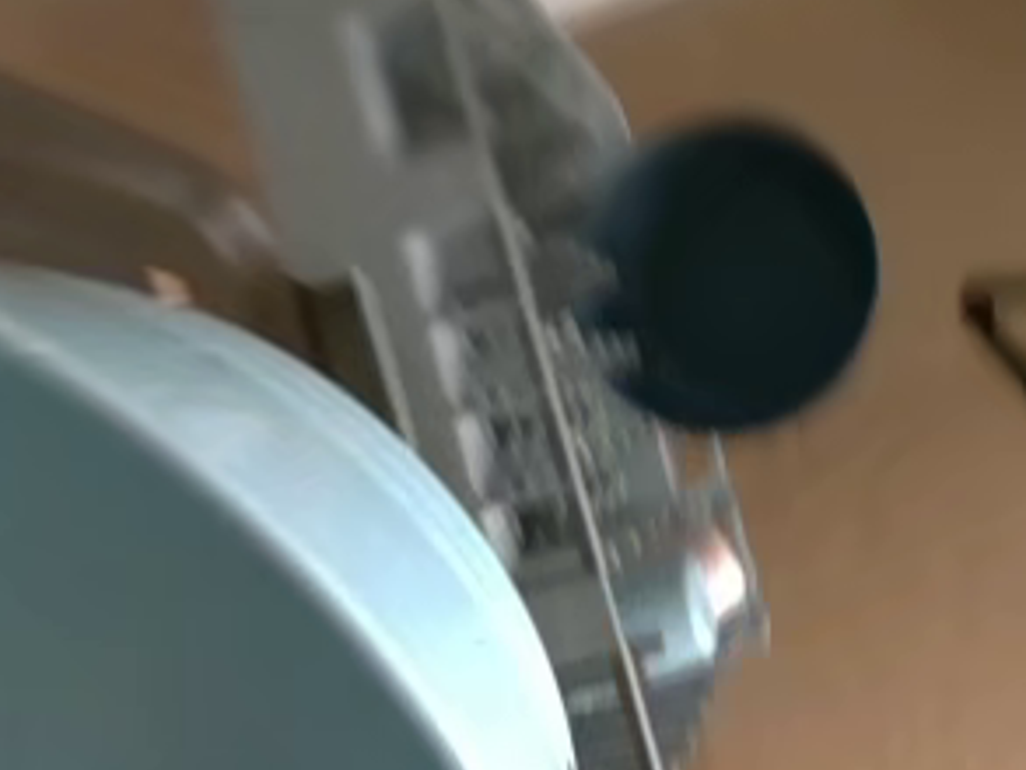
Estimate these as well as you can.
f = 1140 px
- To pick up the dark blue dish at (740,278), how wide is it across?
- Close to 19.0 centimetres.
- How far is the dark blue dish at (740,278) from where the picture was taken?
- It's about 73.4 centimetres away.
